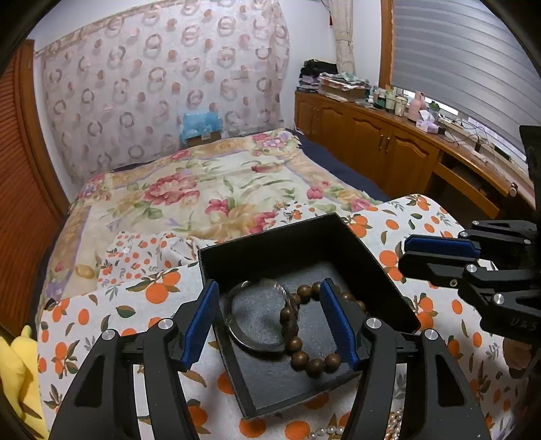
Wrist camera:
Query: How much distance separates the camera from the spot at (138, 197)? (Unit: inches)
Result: 32.3 in
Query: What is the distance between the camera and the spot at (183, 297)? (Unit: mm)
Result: 186 mm
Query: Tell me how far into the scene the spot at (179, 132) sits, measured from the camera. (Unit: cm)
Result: 160.9 cm
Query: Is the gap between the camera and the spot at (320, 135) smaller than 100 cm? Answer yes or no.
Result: no
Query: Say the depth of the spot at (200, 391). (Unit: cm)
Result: 12.4 cm
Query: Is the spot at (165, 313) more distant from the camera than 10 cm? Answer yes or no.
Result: yes
